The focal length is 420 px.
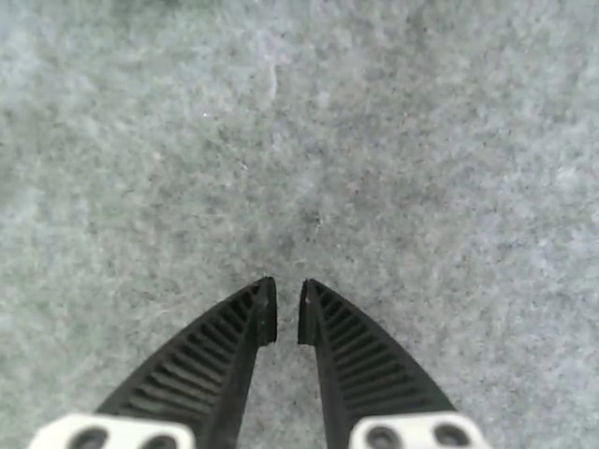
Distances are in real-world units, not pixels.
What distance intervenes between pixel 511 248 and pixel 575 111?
0.052m

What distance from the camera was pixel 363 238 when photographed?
0.437ft

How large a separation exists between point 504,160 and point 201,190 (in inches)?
3.87

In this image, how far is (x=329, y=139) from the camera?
0.130 m

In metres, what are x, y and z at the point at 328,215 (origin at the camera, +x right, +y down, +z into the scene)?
(0.006, -0.003, 0.131)

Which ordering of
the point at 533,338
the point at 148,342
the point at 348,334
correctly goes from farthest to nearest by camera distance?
the point at 533,338 → the point at 148,342 → the point at 348,334

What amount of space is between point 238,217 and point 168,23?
0.059 metres

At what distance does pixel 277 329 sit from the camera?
121mm

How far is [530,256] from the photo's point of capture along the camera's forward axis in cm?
14.3

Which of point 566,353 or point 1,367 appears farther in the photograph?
point 566,353

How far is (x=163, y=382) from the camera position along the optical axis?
0.086 m

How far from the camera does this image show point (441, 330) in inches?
5.44

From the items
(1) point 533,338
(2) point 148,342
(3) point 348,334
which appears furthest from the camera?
(1) point 533,338

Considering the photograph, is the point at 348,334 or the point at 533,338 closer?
the point at 348,334

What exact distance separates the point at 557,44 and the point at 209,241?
132 mm

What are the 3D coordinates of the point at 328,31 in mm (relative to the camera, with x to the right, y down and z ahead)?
(6, -59, 129)

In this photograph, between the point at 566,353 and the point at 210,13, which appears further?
the point at 566,353

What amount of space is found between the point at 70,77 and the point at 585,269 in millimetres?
174

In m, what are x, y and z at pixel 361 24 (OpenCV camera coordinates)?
(0.016, -0.062, 0.131)

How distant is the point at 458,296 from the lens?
0.139 m

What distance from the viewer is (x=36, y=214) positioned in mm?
117

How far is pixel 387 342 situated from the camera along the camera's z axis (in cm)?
10.0

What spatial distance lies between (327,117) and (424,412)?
0.282 feet
